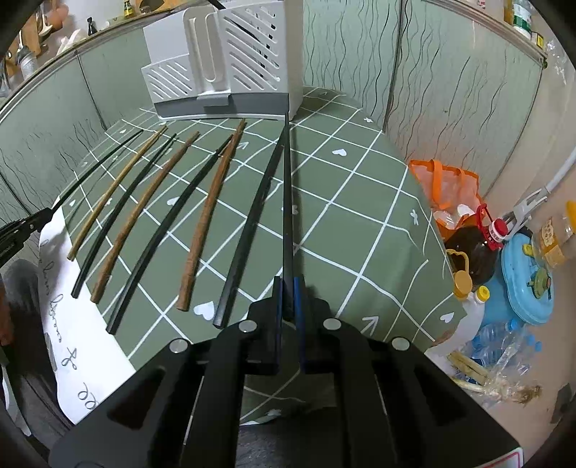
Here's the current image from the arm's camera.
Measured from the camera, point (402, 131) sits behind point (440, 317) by 16 inches.
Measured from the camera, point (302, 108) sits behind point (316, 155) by 3 inches.
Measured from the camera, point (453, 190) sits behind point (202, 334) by 14 inches.
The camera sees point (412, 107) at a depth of 19 inches.
